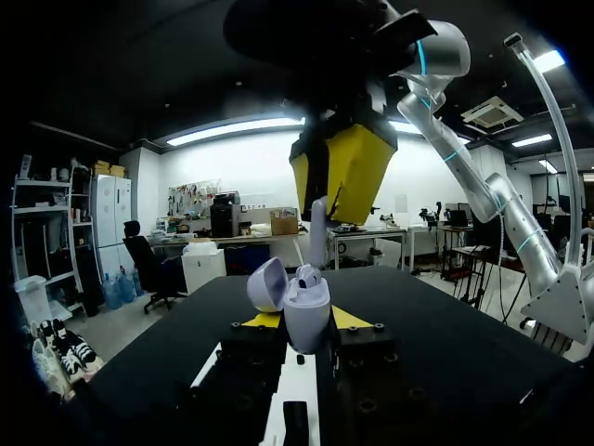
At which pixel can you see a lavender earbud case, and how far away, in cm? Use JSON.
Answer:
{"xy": [306, 317], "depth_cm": 8.5}

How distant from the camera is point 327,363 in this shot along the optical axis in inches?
9.11

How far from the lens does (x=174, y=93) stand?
2039mm

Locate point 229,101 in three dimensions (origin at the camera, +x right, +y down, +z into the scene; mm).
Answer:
(-1332, -2175, 2485)

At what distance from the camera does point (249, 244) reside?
9.387ft

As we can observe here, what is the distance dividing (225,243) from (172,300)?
1.176 meters

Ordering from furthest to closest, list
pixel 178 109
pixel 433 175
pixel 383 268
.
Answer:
pixel 433 175, pixel 178 109, pixel 383 268

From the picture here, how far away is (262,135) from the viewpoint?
3.040 metres

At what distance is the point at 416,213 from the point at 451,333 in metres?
3.465

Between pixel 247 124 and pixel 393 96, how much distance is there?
249.0cm

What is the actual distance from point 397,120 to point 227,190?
10.155ft

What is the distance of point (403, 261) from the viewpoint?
8.062 feet

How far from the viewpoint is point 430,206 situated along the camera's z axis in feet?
10.576

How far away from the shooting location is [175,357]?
21.3 centimetres

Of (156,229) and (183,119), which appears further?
(156,229)

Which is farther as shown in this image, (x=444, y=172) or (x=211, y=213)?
(x=444, y=172)

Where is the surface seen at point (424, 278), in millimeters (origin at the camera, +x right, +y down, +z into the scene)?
(1698, 660, 2519)

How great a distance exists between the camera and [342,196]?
0.073 m
